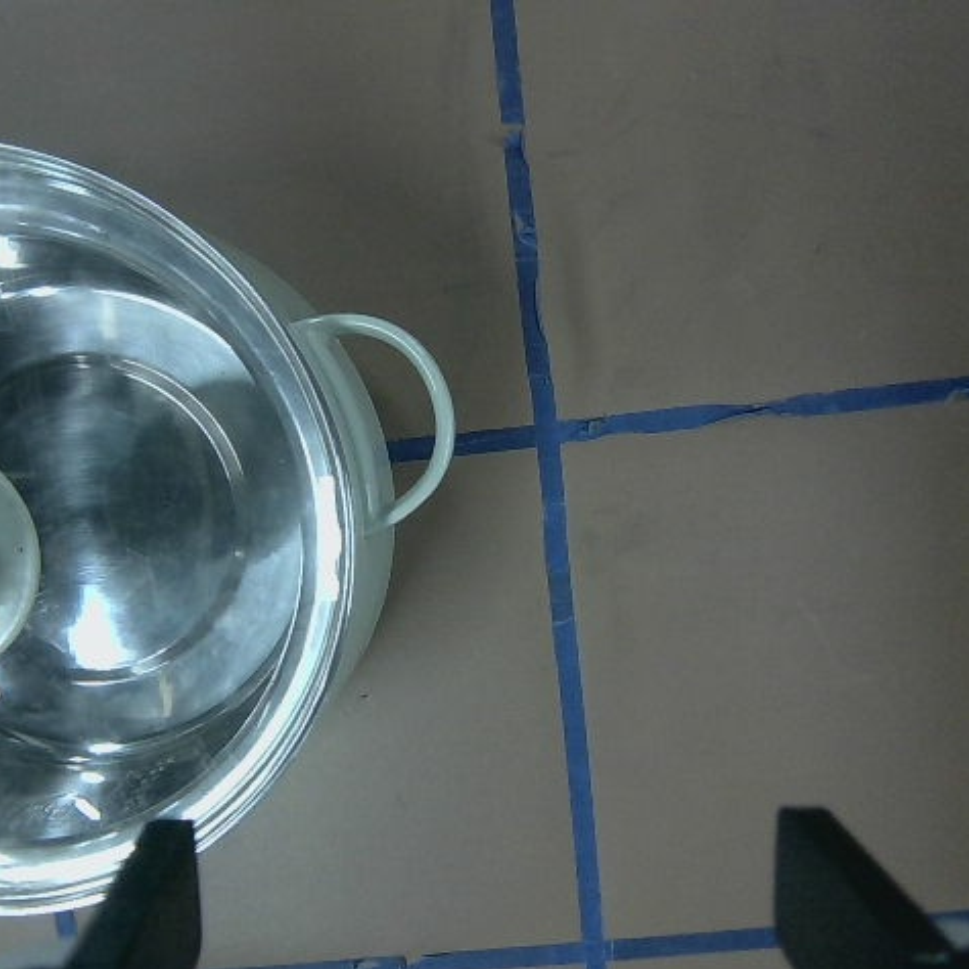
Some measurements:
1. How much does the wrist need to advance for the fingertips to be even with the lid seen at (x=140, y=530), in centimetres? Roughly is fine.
24 centimetres
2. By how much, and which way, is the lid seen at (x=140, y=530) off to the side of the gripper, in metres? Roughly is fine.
Left by 0.12 metres
